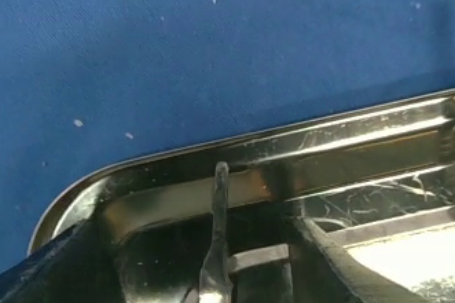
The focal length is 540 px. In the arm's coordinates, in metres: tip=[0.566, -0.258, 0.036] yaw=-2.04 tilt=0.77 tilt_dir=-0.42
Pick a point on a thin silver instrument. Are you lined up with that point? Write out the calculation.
Thin silver instrument: pixel (213, 294)
Where the gripper would land, going straight down: (197, 219)
Gap right in the image ≈ 0.005 m
Gap up in the image ≈ -0.022 m
Image right, in the arm's axes = (cos(yaw), sin(yaw)) = (cos(-2.04), sin(-2.04)) = (-0.452, -0.892)
Image up, in the arm's axes = (-sin(yaw), cos(yaw)) = (0.892, -0.452)
Move = gap right × image right + gap up × image up = 0.005 × (-0.452, -0.892) + (-0.022) × (0.892, -0.452) = (-0.022, 0.005) m
New position = tip + move = (0.566, -0.258) + (-0.022, 0.005) = (0.544, -0.253) m
Length of the move = √((-0.022)² + 0.005²) = 0.023 m
Lined up (within 0.02 m)? 0.023 ≥ 0.02, so no
